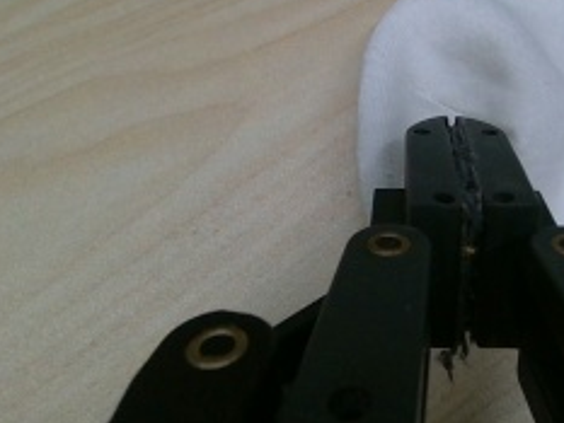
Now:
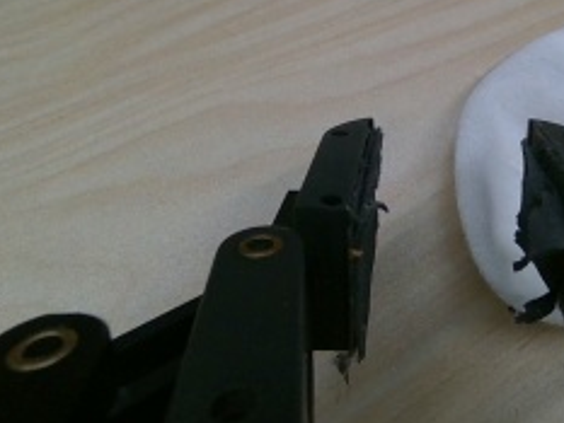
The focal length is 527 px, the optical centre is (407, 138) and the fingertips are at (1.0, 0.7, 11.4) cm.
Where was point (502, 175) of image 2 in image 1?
[409, 114]
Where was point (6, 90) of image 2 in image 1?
out of view
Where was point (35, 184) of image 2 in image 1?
out of view
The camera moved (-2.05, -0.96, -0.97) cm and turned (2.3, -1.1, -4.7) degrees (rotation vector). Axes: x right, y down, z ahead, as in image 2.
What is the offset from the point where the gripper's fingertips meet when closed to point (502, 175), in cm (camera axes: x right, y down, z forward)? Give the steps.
Match in image 1: (409, 114)
Lens distortion: small
With the camera's turn undone = (409, 114) rotated by (-2.3, 1.1, 4.7) degrees = (420, 136)
Parallax in x = 420 - 502 = -82 px
Pixels from centre = 420 - 407 = 13 px
Depth = (focal length * move right - pixels from centre * move ahead) / parallax = (527 * (-2.05) - 13 * (-0.97)) / (-82) = (-1080.35 - (-12.61)) / (-82) = -1067.74 / (-82) = 13.0 cm
Right of the camera = (x - centre x) * depth / focal length = (502 - 407) * 13.0 / 527 = 2.3 cm
Down from the camera = (y - centre y) * depth / focal length = (175 - 138) * 13.0 / 527 = 0.9 cm
Offset = (right, down, depth) - fingertips = (2.3, 0.9, 13.0) - (1.0, 0.7, 11.4) = (1.3, 0.2, 1.6) cm
Between the fingers? no
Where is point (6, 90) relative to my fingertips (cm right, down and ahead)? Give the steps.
Match in image 1: out of view, so can't triangulate
Estimated depth ≈ 13.2 cm
Right of the camera ≈ -10.2 cm
Down from the camera ≈ -1.2 cm
Offset = (right, down, depth) - fingertips = (-10.2, -1.2, 13.2) - (1.0, 0.7, 11.4) = (-11.2, -1.9, 1.8) cm
Between the fingers? no
